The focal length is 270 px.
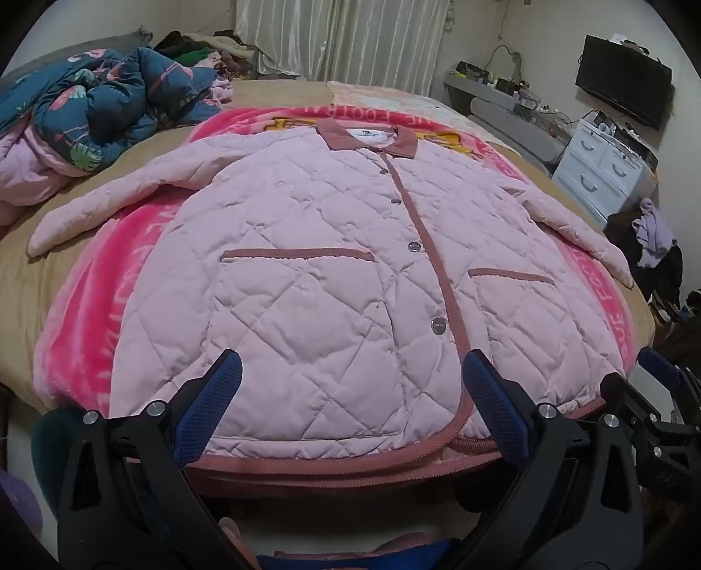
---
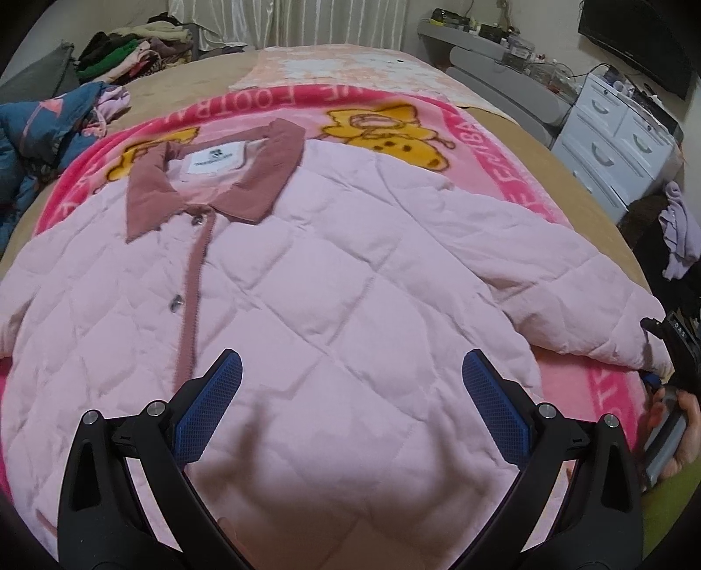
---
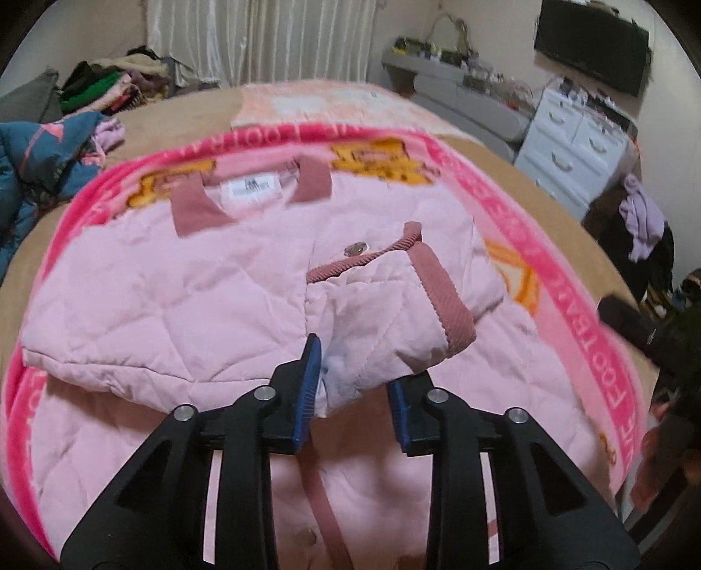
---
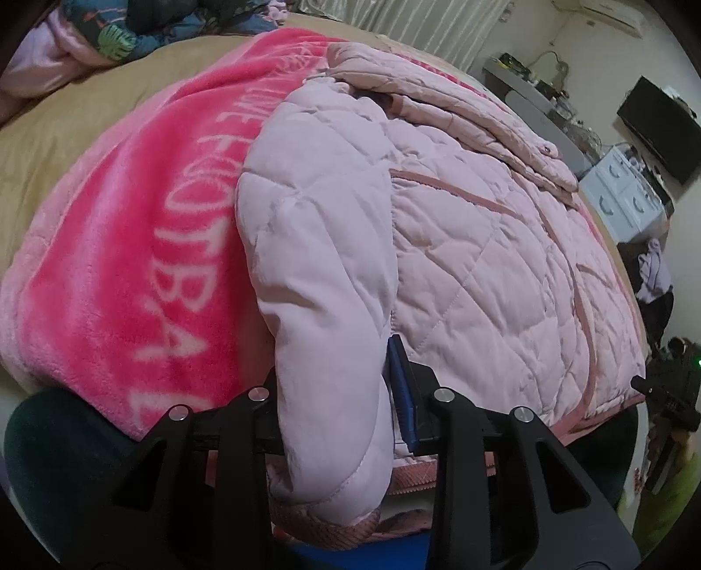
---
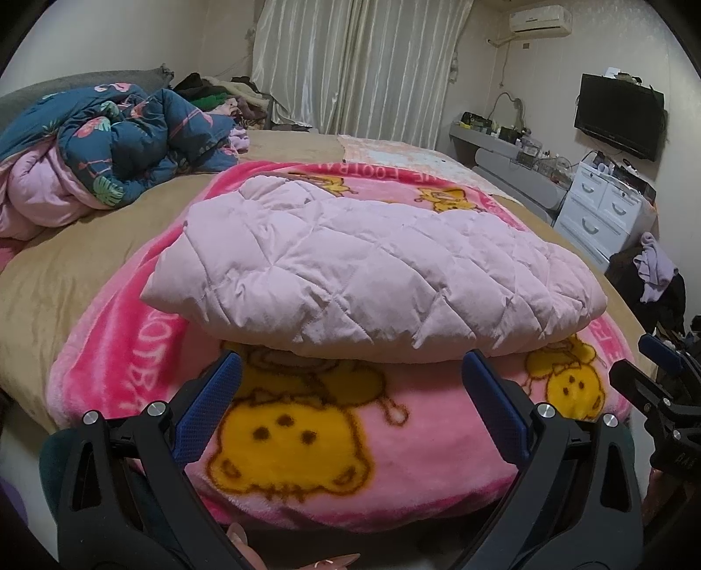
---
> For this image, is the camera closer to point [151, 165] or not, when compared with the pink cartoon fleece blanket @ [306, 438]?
no
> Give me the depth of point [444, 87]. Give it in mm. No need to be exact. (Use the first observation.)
Looks like 2377 millimetres.
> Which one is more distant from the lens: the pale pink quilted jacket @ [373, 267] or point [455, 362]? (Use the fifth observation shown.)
Point [455, 362], it's more distant.
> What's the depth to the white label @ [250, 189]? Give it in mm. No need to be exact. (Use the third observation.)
Approximately 350 millimetres.
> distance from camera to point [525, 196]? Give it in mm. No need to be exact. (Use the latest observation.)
Somewhere near 1636 millimetres.
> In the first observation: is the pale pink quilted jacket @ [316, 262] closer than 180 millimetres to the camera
no
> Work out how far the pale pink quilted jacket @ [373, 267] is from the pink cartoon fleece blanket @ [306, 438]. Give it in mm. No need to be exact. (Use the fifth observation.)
About 164 millimetres, straight-line.
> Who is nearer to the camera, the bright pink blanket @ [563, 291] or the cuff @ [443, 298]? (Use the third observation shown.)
The cuff.
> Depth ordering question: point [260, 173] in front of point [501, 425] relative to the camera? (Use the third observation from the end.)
no
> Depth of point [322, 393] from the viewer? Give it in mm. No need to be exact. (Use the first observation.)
Around 174 millimetres.
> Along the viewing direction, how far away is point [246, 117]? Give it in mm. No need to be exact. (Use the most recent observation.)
Point [246, 117] sits about 1945 millimetres away.
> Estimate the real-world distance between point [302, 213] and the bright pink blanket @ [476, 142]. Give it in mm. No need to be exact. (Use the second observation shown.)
Around 364 millimetres.
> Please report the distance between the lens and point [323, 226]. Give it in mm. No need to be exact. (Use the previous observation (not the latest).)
The camera is 104 millimetres from point [323, 226].
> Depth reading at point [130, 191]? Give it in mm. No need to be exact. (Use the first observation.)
293 millimetres from the camera.
